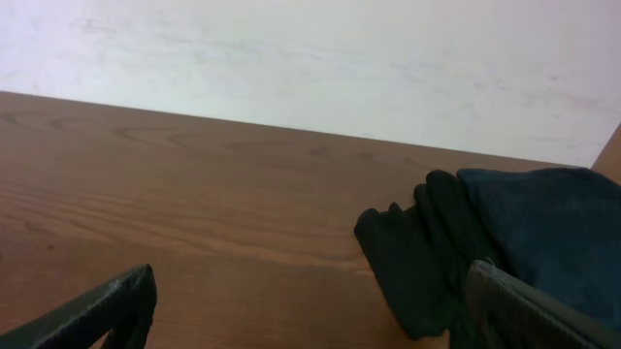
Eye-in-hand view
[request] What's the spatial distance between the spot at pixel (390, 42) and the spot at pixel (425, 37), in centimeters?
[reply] 5.4 cm
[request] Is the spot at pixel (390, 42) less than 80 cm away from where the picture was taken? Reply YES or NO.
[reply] YES
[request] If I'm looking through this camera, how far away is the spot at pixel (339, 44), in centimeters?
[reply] 51.0 cm
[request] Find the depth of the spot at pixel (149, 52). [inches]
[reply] 21.3 in
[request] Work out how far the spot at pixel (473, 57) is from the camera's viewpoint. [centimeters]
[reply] 50.7 cm
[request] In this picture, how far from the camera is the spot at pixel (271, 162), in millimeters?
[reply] 483 mm
